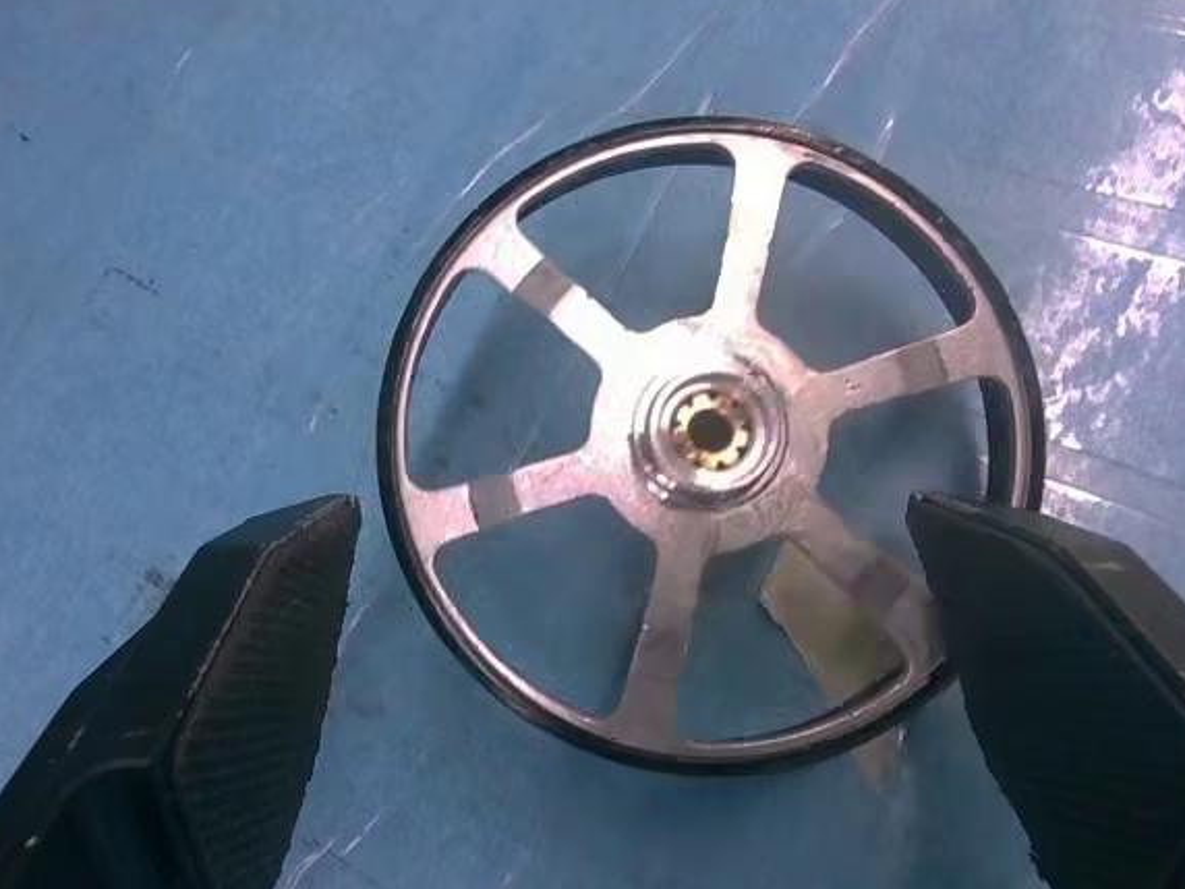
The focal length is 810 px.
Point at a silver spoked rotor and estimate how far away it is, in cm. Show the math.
Pixel: (713, 421)
Opposite edges: (554, 729), (853, 151)
Size in pixels = sqrt((853 - 554)^2 + (729 - 151)^2) = 651 px
Actual size: about 8.2 cm
Depth = focal length * actual size / size in pixels = 810 * 8.2 / 651 = 10.2 cm
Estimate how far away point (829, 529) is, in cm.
11.1
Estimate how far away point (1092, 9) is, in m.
0.13
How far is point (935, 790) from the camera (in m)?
0.11
